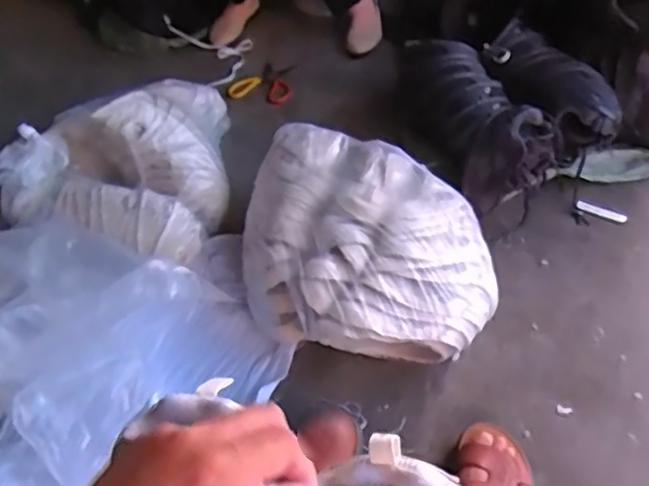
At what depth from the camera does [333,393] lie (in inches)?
38.63

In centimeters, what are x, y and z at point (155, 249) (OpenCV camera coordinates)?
(-28.7, 1.1, 106.9)

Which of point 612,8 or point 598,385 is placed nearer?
point 598,385

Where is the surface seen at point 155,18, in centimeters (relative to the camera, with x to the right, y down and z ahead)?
(-40.9, -54.3, 152.4)

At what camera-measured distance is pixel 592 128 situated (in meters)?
1.073

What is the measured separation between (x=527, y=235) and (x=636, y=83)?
349 mm

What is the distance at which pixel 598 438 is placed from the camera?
886 millimetres

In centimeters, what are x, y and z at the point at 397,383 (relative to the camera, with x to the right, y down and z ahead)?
(11.2, 21.8, 97.5)

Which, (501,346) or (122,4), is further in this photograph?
(122,4)

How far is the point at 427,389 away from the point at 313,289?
0.238m

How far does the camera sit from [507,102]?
3.788 ft

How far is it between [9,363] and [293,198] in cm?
47.6

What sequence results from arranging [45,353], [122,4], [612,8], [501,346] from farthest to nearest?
[122,4] > [612,8] > [501,346] > [45,353]

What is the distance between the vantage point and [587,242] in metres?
1.112

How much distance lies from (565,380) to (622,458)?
0.426 ft

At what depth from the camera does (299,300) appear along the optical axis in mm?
937

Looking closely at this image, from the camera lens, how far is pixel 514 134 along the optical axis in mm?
1050

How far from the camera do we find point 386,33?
1.548 meters

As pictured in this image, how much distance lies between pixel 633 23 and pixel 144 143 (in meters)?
0.883

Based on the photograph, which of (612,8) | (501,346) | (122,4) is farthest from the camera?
(122,4)

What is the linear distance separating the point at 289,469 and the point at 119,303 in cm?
61.6

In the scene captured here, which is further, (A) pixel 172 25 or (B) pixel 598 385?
(A) pixel 172 25

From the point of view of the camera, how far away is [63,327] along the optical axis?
886 millimetres
